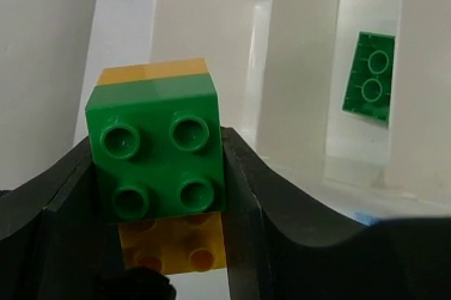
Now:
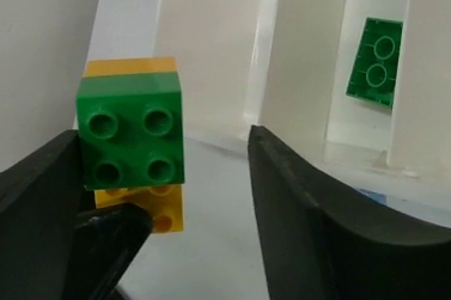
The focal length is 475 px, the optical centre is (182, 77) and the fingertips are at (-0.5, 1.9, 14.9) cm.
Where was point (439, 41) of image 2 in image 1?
[433, 55]
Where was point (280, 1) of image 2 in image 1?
[272, 16]
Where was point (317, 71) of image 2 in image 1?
[312, 86]
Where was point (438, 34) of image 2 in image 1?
[431, 48]
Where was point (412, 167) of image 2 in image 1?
[410, 186]
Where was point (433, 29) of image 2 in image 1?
[426, 44]
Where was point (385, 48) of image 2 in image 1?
[379, 62]
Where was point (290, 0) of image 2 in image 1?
[282, 15]
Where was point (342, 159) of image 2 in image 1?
[341, 176]
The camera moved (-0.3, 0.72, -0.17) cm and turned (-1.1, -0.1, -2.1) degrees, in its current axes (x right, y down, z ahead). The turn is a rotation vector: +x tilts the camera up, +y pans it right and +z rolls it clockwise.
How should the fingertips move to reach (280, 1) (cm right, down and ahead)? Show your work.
Match in image 1: (272, 16)
Lens distortion: small
Without the rotation = (272, 16) rotated by (1.1, 0.1, 2.1) degrees = (275, 10)
Parallax in y = 10 − 1 = 9 px, too small to triangulate
Depth ≈ 28.3 cm
Right of the camera = (x − centre x) × depth ÷ focal length = (280 − 182) × 28.3 ÷ 475 = 5.8 cm
Down from the camera = (y − centre y) × depth ÷ focal length = (1 − 77) × 28.3 ÷ 475 = -4.5 cm
From the fingertips = (right, down, depth) − fingertips = (5.8, -4.5, 28.3) − (-0.5, 1.9, 14.9) = (6.3, -6.4, 13.4) cm
Between the fingers? no
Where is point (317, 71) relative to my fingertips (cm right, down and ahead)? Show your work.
Match in image 1: (312, 86)
Lens distortion: small
Without the rotation = (312, 86) rotated by (1.1, 0.1, 2.1) degrees = (313, 82)
Parallax in y = 82 − 71 = 11 px
Pixels from centre = 82 − 77 = 5 px
Depth = (focal length × move down − pixels from centre × move ahead) ÷ parallax = (475 × 0.72 − 5 × (-0.17)) ÷ 11 = (342 − (-0.85)) ÷ 11 = 342.85 ÷ 11 = 31.2 cm
Right of the camera = (x − centre x) × depth ÷ focal length = (317 − 182) × 31.2 ÷ 475 = 8.9 cm
Down from the camera = (y − centre y) × depth ÷ focal length = (71 − 77) × 31.2 ÷ 475 = -0.4 cm
From the fingertips = (right, down, depth) − fingertips = (8.9, -0.4, 31.2) − (-0.5, 1.9, 14.9) = (9.4, -2.3, 16.3) cm
Between the fingers? no
